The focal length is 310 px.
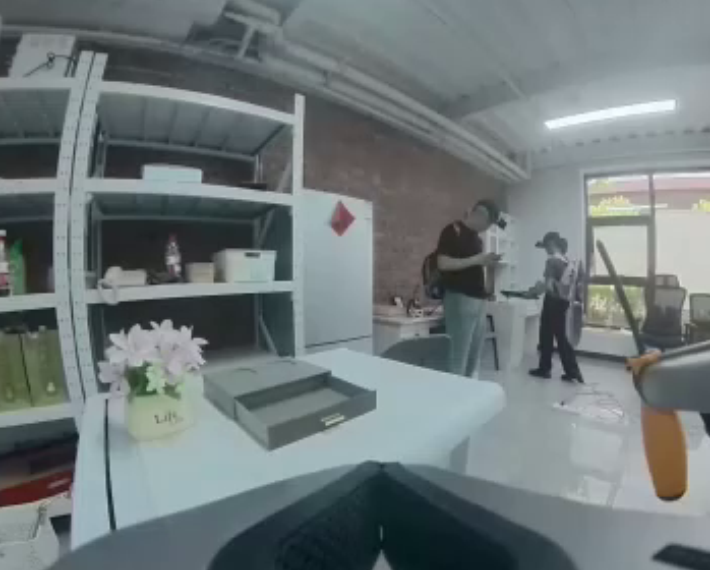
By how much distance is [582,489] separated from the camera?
1182 millimetres

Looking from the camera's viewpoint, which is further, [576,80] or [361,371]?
[576,80]

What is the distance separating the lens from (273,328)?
181.3cm

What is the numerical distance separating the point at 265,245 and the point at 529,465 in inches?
82.23

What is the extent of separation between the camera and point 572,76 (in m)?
2.03

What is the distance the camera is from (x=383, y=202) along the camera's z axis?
2.78m

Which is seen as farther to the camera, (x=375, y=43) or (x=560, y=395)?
(x=560, y=395)

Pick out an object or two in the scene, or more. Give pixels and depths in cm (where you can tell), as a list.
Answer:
- screwdriver handle [666,450]
- container [287,397]: 61.3 cm

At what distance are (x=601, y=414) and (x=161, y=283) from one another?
3.13 m

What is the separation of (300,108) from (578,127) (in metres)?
3.65

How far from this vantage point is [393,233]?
2.87 meters

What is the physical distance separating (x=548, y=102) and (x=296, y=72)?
2.65m

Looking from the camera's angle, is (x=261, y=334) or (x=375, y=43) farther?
(x=375, y=43)

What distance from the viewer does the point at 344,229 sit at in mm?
1753

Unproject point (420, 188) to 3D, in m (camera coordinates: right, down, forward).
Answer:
(0.668, -1.014, 3.115)

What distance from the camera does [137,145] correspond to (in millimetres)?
1504

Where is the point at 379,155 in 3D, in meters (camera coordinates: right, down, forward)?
(0.218, -1.198, 2.757)

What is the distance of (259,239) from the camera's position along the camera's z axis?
6.279ft
